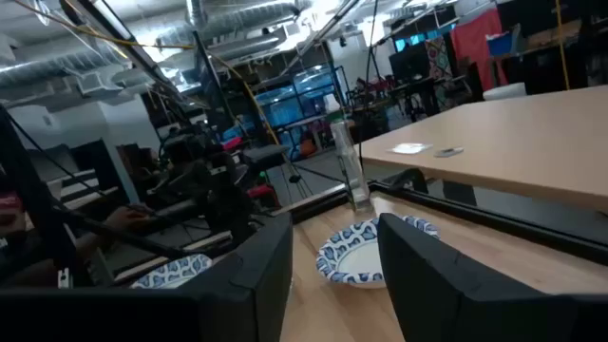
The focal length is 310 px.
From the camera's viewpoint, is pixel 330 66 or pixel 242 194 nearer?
pixel 242 194

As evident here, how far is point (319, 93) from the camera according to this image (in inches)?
214.63

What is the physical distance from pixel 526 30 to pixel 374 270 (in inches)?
139.89

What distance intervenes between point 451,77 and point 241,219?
4.371 m

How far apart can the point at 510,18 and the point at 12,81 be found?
5.965 metres

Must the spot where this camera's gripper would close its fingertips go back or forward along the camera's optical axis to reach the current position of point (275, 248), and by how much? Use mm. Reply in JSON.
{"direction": "back", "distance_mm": 32}

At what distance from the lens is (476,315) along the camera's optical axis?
0.054 metres

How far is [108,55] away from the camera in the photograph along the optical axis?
4.101 metres

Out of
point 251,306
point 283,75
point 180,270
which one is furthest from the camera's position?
point 283,75

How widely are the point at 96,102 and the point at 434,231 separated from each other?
17.617 ft

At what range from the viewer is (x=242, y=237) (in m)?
0.759

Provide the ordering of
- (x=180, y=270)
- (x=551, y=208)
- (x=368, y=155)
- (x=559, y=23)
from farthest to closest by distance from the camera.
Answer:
1. (x=559, y=23)
2. (x=368, y=155)
3. (x=180, y=270)
4. (x=551, y=208)

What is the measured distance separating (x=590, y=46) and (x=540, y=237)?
10.044 ft

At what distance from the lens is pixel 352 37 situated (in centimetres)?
545.4

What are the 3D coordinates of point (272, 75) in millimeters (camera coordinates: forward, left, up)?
(5397, 586, 1699)

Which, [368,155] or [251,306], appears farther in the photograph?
[368,155]

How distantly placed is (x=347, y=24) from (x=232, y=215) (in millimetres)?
5451

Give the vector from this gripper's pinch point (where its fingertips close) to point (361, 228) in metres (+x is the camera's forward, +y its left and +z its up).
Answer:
(0.439, -0.089, -0.082)

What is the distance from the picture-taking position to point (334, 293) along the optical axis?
44.3 centimetres

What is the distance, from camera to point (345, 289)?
1.449 feet

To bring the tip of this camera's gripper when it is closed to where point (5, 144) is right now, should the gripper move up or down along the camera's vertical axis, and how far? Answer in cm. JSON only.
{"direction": "up", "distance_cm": 7.1}

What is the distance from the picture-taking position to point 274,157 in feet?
4.037

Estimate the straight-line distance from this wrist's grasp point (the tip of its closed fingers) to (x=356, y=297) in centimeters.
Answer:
34.6

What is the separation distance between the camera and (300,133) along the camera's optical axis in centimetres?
538.2

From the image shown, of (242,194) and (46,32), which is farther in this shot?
(46,32)

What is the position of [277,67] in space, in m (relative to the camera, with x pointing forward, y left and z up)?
(5.405, 0.487, 1.835)

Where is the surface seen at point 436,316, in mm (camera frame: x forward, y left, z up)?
(68, -29, -32)
